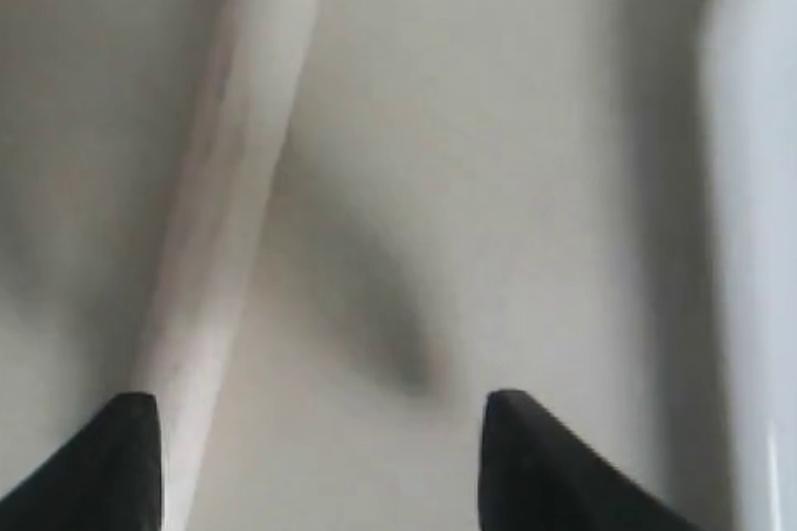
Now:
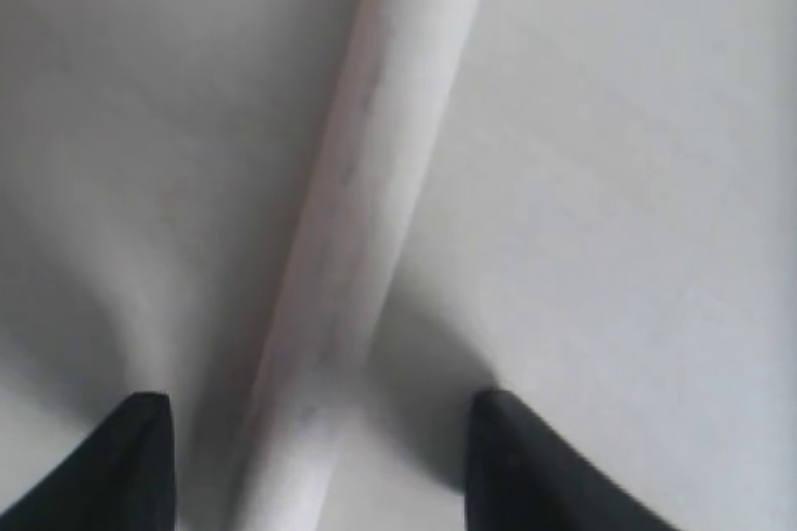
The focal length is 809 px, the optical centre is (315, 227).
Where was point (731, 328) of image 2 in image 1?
[560, 297]
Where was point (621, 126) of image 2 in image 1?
[452, 120]
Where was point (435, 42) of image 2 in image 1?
[292, 51]
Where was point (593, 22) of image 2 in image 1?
[422, 31]
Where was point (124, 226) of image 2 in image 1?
[41, 216]
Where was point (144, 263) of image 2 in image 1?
[58, 247]
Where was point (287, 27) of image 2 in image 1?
[170, 42]
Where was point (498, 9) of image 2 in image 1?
[343, 22]
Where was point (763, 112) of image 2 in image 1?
[570, 105]
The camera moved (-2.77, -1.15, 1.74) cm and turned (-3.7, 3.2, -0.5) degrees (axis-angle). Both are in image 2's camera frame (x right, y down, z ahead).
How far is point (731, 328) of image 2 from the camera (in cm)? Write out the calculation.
Match in image 1: (560, 297)
Lens distortion: small
With the camera's turn undone = (560, 297) rotated by (3.7, -3.2, 0.5) degrees = (510, 246)
Disparity in x = 510 − 731 = -221 px
Pixels from centre = 510 − 315 = 195 px
Depth = (focal length × move right − pixels from centre × move ahead) ÷ disparity = (809 × (-2.77) − 195 × 1.74) ÷ (-221) = (-2240.93 − 339.3) ÷ (-221) = -2580.23 ÷ (-221) = 11.7 cm
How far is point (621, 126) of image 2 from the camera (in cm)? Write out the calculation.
Match in image 1: (452, 120)
Lens distortion: small
With the camera's turn undone = (452, 120) rotated by (3.7, -3.2, 0.5) degrees = (408, 68)
Disparity in x = 408 − 621 = -213 px
Pixels from centre = 408 − 315 = 93 px
Depth = (focal length × move right − pixels from centre × move ahead) ÷ disparity = (809 × (-2.77) − 93 × 1.74) ÷ (-213) = (-2240.93 − 161.82) ÷ (-213) = -2402.75 ÷ (-213) = 11.3 cm
